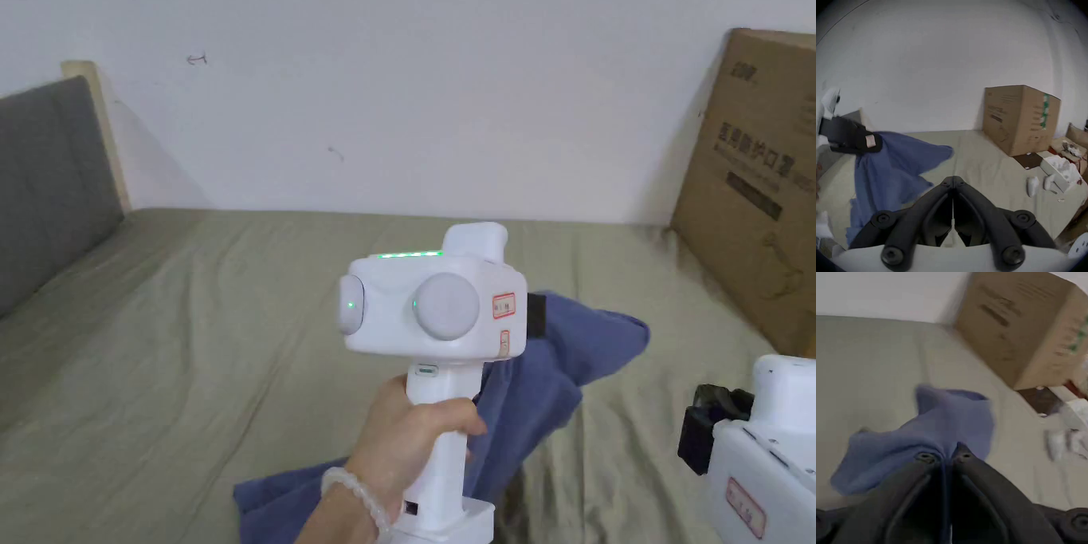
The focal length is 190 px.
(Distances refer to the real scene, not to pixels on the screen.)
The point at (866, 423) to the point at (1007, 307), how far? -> 0.724 meters
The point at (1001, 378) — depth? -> 0.835 meters
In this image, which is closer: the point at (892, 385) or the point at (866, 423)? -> the point at (866, 423)
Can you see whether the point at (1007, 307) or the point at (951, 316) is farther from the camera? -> the point at (951, 316)
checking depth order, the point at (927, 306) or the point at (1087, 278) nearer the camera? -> the point at (927, 306)
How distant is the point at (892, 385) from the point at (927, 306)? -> 0.602 meters
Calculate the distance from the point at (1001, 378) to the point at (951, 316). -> 0.523 meters
